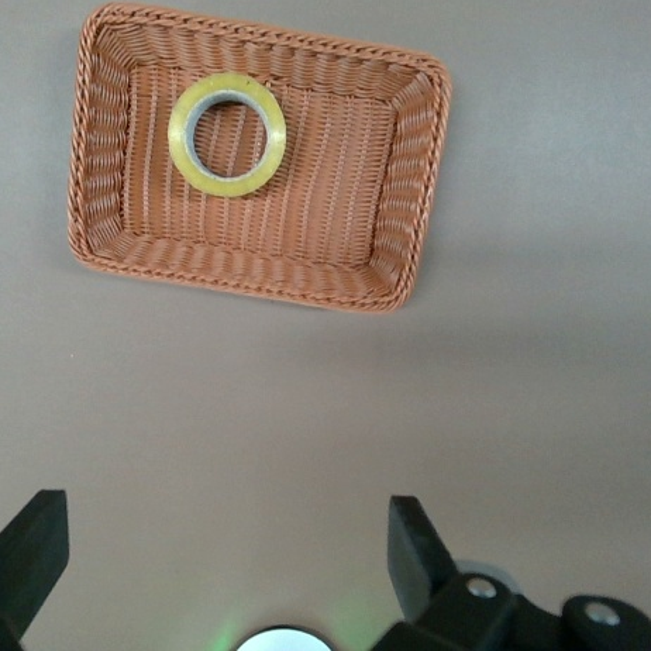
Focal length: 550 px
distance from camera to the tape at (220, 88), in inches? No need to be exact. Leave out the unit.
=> 20
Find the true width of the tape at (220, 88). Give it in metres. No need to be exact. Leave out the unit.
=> 0.11
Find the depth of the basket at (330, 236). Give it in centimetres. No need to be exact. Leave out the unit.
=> 58
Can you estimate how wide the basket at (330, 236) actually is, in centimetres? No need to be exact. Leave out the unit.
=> 34
